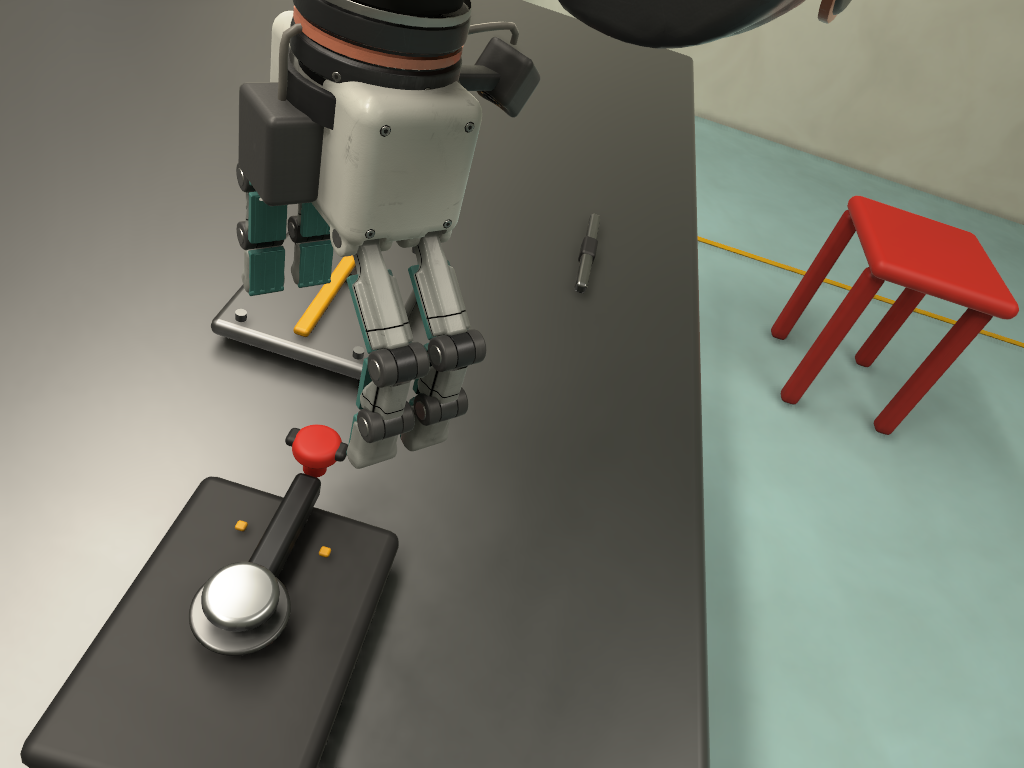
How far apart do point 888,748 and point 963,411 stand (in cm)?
132.7

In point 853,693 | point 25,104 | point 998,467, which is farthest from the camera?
point 998,467

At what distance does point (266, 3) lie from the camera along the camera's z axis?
106.2 centimetres

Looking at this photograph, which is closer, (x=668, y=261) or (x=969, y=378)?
(x=668, y=261)

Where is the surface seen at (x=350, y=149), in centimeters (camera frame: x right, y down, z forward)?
(-5.7, -8.3, 25.9)

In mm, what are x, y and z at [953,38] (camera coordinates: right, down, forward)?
(1983, -1552, 3311)

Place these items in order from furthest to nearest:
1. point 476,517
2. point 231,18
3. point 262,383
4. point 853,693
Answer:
1. point 853,693
2. point 231,18
3. point 262,383
4. point 476,517

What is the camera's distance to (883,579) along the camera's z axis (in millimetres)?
1728

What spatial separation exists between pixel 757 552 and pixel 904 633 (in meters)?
0.350

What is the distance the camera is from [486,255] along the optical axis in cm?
72.8

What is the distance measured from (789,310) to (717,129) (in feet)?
5.629

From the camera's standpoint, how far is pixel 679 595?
0.488 metres

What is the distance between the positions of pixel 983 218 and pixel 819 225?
1220 mm

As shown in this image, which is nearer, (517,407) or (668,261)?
(517,407)

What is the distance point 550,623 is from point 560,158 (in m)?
0.650

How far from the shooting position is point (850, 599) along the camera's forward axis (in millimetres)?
1657

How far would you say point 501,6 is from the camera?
4.393 ft

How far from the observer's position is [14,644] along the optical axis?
36.5cm

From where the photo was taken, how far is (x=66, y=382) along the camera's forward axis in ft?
1.602

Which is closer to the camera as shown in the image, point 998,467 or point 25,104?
point 25,104

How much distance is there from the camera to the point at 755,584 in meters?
1.620

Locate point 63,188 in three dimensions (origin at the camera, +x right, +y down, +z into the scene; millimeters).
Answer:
(-387, -169, 636)

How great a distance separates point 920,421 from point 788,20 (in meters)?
2.115
